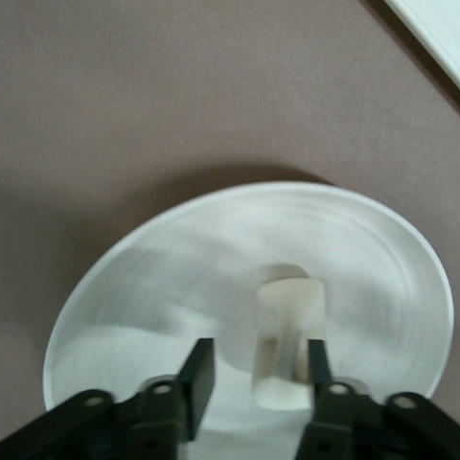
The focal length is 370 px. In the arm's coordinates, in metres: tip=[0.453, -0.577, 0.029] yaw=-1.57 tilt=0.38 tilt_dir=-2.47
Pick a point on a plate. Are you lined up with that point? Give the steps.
Plate: pixel (357, 249)
Where the gripper would land: (259, 374)
Error right in the image ≈ 0.049 m
Error up in the image ≈ 0.050 m
Image right, in the arm's axes = (cos(yaw), sin(yaw)) = (cos(-1.57), sin(-1.57)) = (0.001, -1.000)
Image up, in the arm's axes = (-sin(yaw), cos(yaw)) = (1.000, 0.001)
Move = error right × image right + error up × image up = 0.049 × (0.001, -1.000) + 0.050 × (1.000, 0.001) = (0.050, -0.049) m
Target = tip + move = (0.453, -0.577) + (0.050, -0.049) = (0.503, -0.626) m
Distance to move = √(0.050² + (-0.049)²) = 0.070 m
Lined up (within 0.02 m)? 0.070 ≥ 0.02, so no
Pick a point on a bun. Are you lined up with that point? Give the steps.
Bun: pixel (285, 332)
Where the gripper would land: (259, 374)
Error right in the image ≈ 0.011 m
Error up in the image ≈ 0.023 m
Image right, in the arm's axes = (cos(yaw), sin(yaw)) = (cos(-1.57), sin(-1.57)) = (0.001, -1.000)
Image up, in the arm's axes = (-sin(yaw), cos(yaw)) = (1.000, 0.001)
Move = error right × image right + error up × image up = 0.011 × (0.001, -1.000) + 0.023 × (1.000, 0.001) = (0.023, -0.011) m
Target = tip + move = (0.453, -0.577) + (0.023, -0.011) = (0.476, -0.588) m
Distance to move = √(0.023² + (-0.011)²) = 0.025 m
Lined up (within 0.02 m)? 0.025 ≥ 0.02, so no
